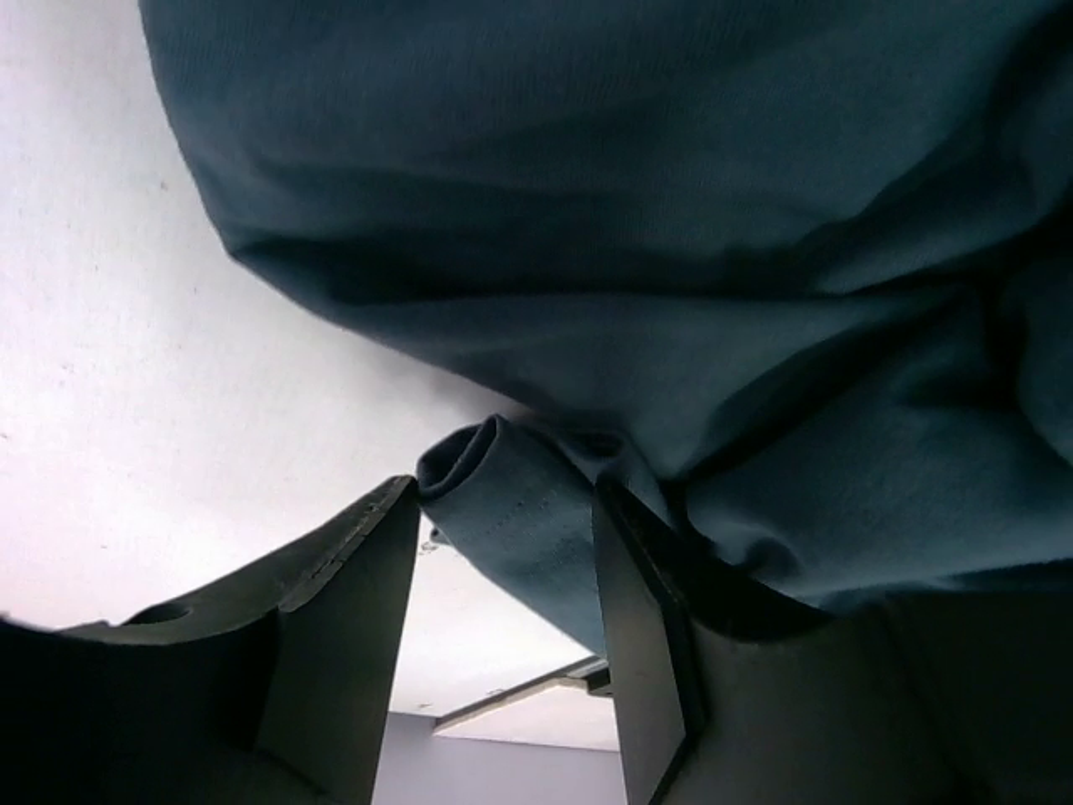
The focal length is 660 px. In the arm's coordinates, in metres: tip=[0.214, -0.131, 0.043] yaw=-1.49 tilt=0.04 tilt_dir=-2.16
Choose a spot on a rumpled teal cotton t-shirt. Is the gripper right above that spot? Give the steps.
Rumpled teal cotton t-shirt: pixel (704, 252)
Going straight down, the gripper lands at: (506, 487)
Gap right in the picture ≈ 0.037 m
Gap up in the picture ≈ 0.052 m
Picture right, in the arm's axes = (cos(yaw), sin(yaw)) = (cos(-1.49), sin(-1.49)) = (0.081, -0.997)
Picture up, in the arm's axes = (-sin(yaw), cos(yaw)) = (0.997, 0.081)
Move = gap right × picture right + gap up × picture up = 0.037 × (0.081, -0.997) + 0.052 × (0.997, 0.081) = (0.055, -0.033) m
Target = tip + move = (0.214, -0.131) + (0.055, -0.033) = (0.269, -0.164) m
Length of the move = √(0.055² + (-0.033)²) = 0.064 m
Lined up (within 0.02 m)? 0.064 ≥ 0.02, so no
